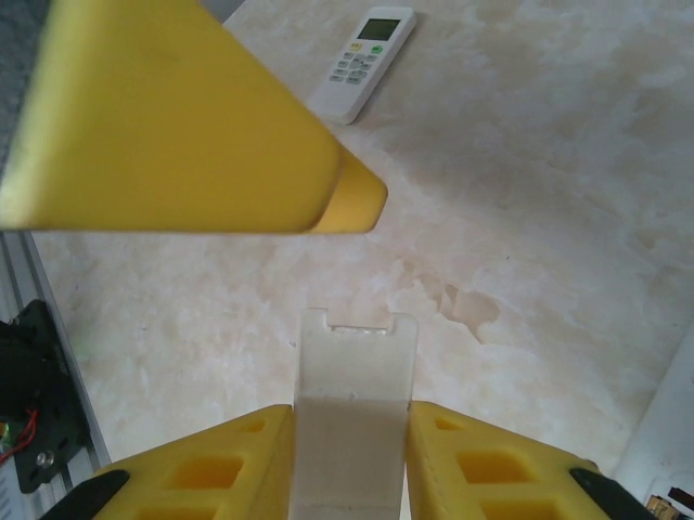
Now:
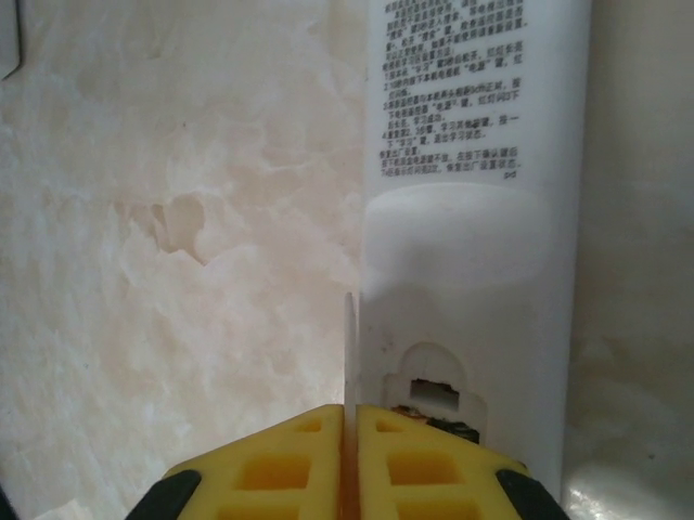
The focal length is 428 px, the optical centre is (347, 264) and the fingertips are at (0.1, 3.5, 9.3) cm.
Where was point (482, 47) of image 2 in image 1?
out of view
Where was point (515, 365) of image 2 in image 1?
out of view
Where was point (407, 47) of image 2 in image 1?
out of view
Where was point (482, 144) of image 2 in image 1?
out of view
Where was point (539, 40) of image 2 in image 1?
out of view
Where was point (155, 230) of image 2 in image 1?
[441, 299]
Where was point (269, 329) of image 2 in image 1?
[524, 407]
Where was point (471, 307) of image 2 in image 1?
out of view
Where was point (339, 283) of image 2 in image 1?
[600, 410]
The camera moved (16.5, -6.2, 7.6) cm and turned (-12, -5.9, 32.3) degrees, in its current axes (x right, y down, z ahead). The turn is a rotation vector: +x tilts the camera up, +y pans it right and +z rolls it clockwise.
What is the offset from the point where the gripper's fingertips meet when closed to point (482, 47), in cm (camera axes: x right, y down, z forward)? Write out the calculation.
In image 1: out of view, so can't triangulate
Depth ~ 8.5 cm
Right of the camera = (x - centre x) * depth / focal length = (482 - 347) * 8.5 / 428 = 2.7 cm
Down from the camera = (y - centre y) * depth / focal length = (47 - 264) * 8.5 / 428 = -4.3 cm
Offset = (right, down, depth) - fingertips = (2.7, -4.3, 8.5) - (0.1, 3.5, 9.3) = (2.6, -7.8, -0.8) cm
Would closing now pinch that exact spot? no
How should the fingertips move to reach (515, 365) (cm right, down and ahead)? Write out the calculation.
In image 1: out of view, so can't triangulate
Depth ~ 8.4 cm
Right of the camera = (x - centre x) * depth / focal length = (515 - 347) * 8.4 / 428 = 3.3 cm
Down from the camera = (y - centre y) * depth / focal length = (365 - 264) * 8.4 / 428 = 2.0 cm
Offset = (right, down, depth) - fingertips = (3.3, 2.0, 8.4) - (0.1, 3.5, 9.3) = (3.2, -1.5, -0.9) cm
Would closing now pinch that exact spot? maybe
